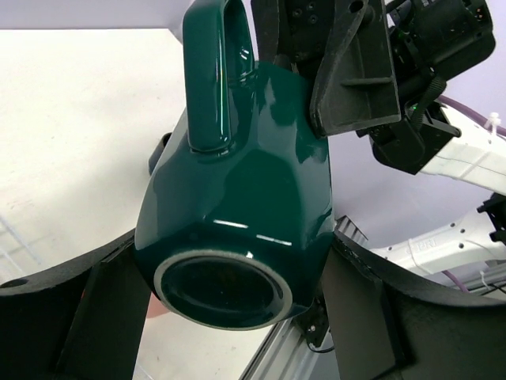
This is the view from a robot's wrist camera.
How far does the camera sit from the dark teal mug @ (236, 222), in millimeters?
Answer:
87 mm.
